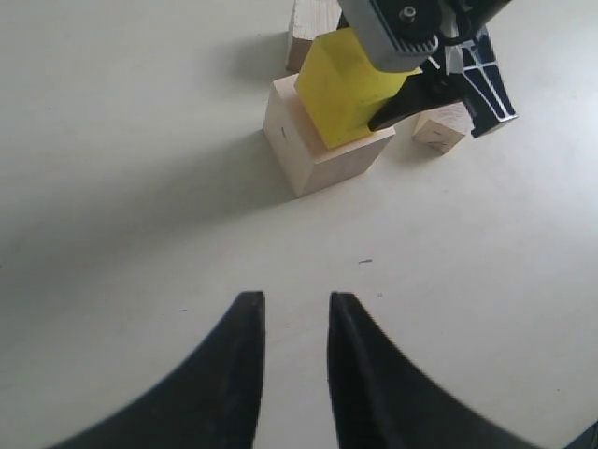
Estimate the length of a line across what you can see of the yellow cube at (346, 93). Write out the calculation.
Actual size ≈ 6.1 cm
Edges: (304, 63), (374, 113)
Size in the image = √((374 - 304)² + (113 - 63)²) = 86 px
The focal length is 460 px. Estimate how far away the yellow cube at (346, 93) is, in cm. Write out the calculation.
Depth = focal length · actual size / size in the image = 460 · 6.1 / 86 = 32.6 cm
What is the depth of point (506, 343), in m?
0.416
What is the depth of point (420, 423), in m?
0.064
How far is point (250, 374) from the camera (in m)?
0.111
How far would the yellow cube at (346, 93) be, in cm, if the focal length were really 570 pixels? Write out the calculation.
Depth = focal length · actual size / size in the image = 570 · 6.1 / 86 = 40.4 cm
